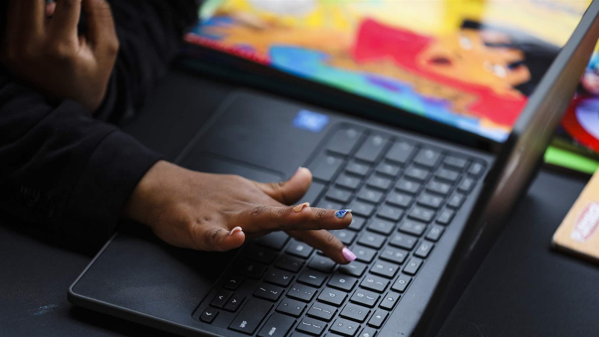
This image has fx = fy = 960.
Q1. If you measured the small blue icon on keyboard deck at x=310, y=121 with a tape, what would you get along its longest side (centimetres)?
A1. It comes to about 2.4 cm.

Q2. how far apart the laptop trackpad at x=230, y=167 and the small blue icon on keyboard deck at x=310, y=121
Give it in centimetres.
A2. Estimated: 7.1 cm.

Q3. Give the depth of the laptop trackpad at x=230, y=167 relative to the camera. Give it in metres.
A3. Close to 0.635 m.

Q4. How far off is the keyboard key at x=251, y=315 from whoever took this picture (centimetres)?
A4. About 53.0 cm.

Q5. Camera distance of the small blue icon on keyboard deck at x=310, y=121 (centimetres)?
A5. It's about 67.0 cm away.

